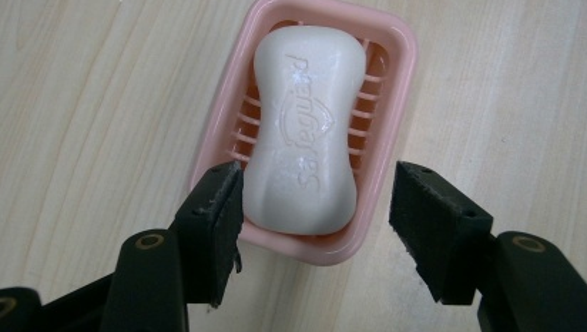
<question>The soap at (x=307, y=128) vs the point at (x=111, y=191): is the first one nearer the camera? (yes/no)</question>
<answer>Yes</answer>
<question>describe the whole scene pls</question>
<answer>A white bar of soap with Safeguard molded into it sits in a pink slotted soap dish on a light wood-grain surface. The two black gripper fingers come in from the bottom of the frame, one toward each side of the dish. They look open, with nothing held between them.</answer>
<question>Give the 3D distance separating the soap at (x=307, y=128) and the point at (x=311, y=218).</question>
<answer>1.4 inches</answer>
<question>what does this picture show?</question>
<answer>A white Safeguard soap bar in a pink dish on a light wood-grain surface, with a black gripper's open fingers in the foreground.</answer>
